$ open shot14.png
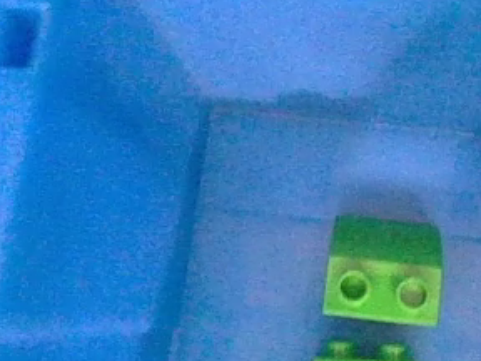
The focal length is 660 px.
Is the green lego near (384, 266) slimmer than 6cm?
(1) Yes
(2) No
1

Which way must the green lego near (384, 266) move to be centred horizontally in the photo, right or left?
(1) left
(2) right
1

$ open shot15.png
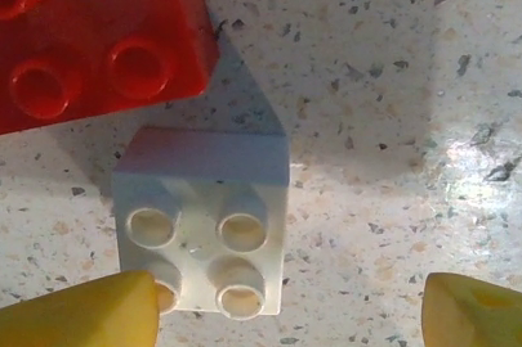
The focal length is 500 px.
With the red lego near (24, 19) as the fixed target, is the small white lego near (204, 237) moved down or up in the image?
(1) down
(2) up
2

